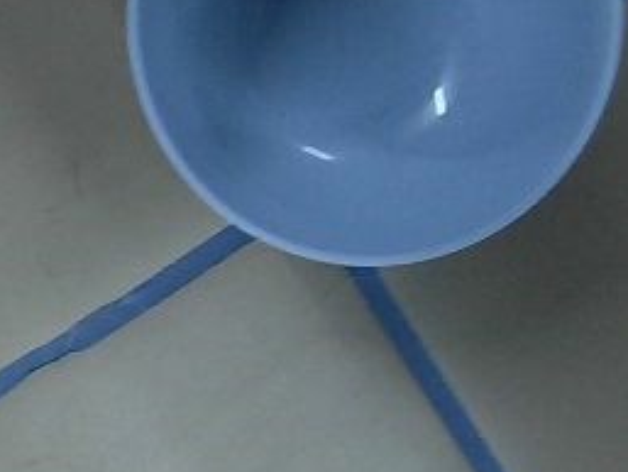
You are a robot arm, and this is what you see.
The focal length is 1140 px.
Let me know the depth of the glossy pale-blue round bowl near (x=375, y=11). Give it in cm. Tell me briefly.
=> The distance from the camera to the glossy pale-blue round bowl near (x=375, y=11) is 42.8 cm.
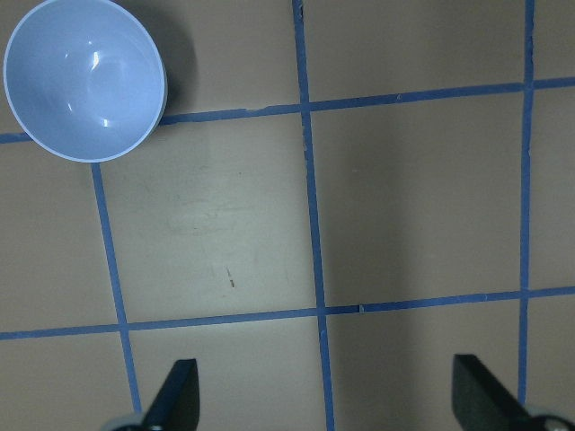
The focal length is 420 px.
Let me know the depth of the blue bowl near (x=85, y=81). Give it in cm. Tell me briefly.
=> The distance from the camera to the blue bowl near (x=85, y=81) is 45.0 cm.
